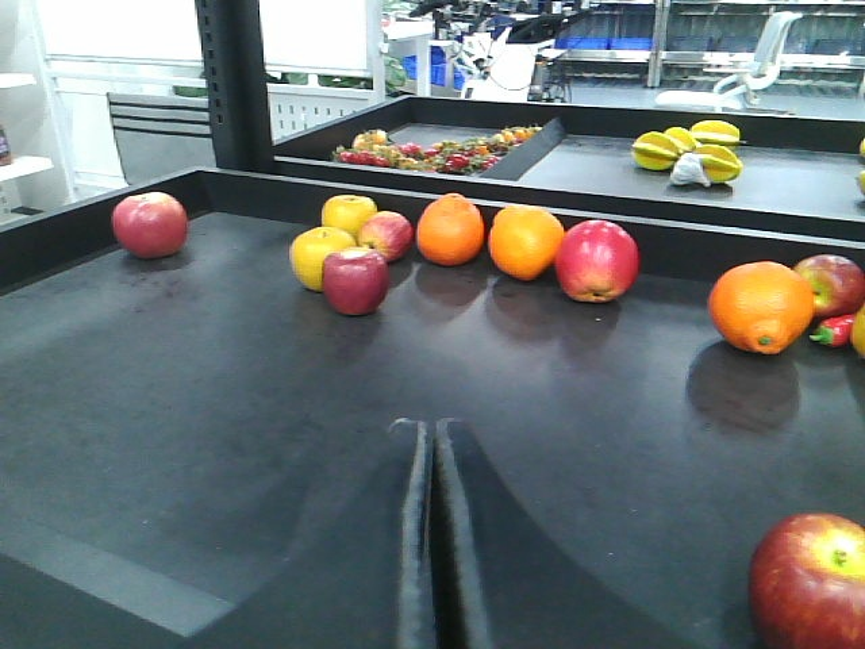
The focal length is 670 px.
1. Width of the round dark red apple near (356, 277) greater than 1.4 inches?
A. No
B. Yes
B
